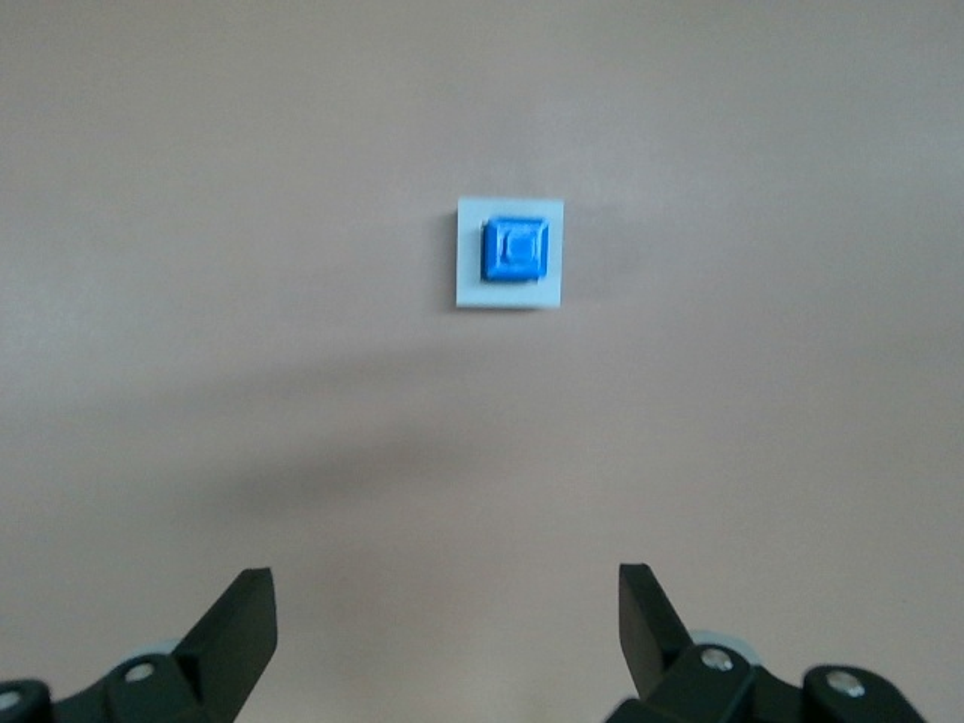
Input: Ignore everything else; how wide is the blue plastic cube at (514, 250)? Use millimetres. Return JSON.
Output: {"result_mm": 52}
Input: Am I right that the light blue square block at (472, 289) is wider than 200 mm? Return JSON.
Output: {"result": false}
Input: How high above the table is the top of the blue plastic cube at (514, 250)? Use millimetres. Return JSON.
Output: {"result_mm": 110}
